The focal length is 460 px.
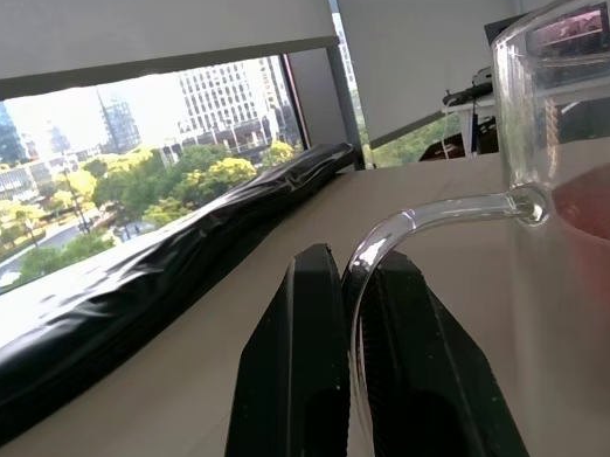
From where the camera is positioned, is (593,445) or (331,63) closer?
(593,445)

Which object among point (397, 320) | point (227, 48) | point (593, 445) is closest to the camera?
point (397, 320)

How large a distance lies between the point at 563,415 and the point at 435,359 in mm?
91

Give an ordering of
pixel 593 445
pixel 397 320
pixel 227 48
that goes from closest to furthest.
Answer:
1. pixel 397 320
2. pixel 593 445
3. pixel 227 48

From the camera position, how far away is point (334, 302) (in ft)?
0.244

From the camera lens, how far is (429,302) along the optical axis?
0.244ft

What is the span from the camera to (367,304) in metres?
0.079

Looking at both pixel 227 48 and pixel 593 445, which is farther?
pixel 227 48

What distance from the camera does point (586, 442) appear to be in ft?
0.399

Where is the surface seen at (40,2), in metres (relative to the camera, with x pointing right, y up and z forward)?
(-0.283, 0.242, 0.482)

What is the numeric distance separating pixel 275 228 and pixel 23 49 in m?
0.325

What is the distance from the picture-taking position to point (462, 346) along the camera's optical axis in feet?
0.225

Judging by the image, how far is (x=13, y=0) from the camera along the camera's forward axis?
461 mm

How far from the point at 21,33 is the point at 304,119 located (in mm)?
596

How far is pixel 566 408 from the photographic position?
131 millimetres

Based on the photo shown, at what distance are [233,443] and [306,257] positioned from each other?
0.037 m

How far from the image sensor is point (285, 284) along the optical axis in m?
0.080

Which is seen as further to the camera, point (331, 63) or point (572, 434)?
point (331, 63)

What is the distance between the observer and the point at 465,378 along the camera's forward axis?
0.064 metres

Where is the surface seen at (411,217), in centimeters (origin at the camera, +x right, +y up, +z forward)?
(2.1, 0.2, 9.1)

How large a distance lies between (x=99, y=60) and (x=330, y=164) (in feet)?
0.992

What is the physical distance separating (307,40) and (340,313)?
89.1 cm

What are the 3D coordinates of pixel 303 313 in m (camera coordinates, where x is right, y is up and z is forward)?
(0.000, -0.013, 0.072)
